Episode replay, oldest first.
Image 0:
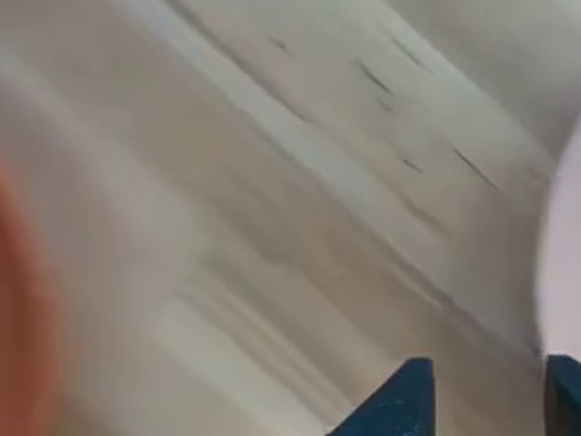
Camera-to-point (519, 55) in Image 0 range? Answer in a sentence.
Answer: From where the picture was taken, point (519, 55) in Image 0 is about 8.2 inches away.
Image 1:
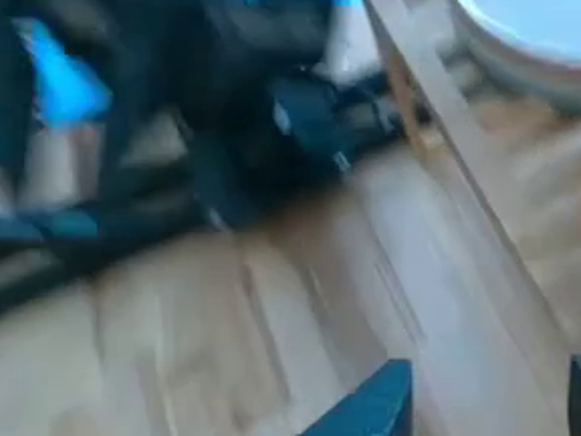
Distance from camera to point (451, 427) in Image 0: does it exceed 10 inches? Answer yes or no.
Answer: No
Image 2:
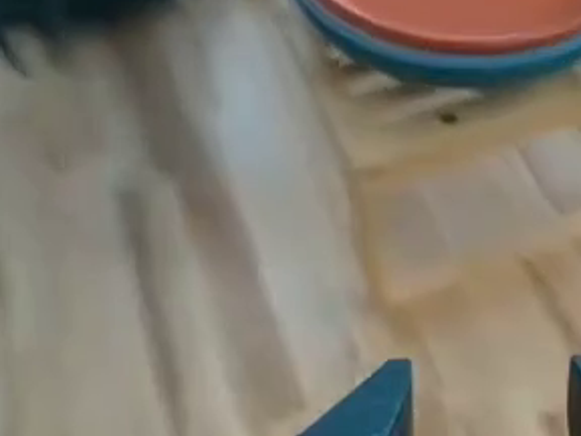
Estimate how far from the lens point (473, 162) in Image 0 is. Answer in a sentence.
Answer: Along the camera's viewing axis, point (473, 162) in Image 0 is 8.4 inches out.
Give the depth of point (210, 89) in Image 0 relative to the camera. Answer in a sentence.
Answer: The camera sees point (210, 89) in Image 0 at a depth of 8.8 inches.
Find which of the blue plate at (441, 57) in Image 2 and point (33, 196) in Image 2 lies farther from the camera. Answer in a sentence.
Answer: From the camera's viewpoint, the farther of the blue plate at (441, 57) in Image 2 and point (33, 196) in Image 2 is point (33, 196) in Image 2.
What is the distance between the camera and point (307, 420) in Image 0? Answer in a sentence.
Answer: Looking through the camera, point (307, 420) in Image 0 is about 8.9 inches away.
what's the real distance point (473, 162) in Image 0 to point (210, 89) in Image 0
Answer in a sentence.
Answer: Taking depth into account, point (473, 162) in Image 0 and point (210, 89) in Image 0 are 3.5 inches apart.
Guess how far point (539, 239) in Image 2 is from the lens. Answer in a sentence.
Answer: The z-distance from the camera to point (539, 239) in Image 2 is 18.2 inches.
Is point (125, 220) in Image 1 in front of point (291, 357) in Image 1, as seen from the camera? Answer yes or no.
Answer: No
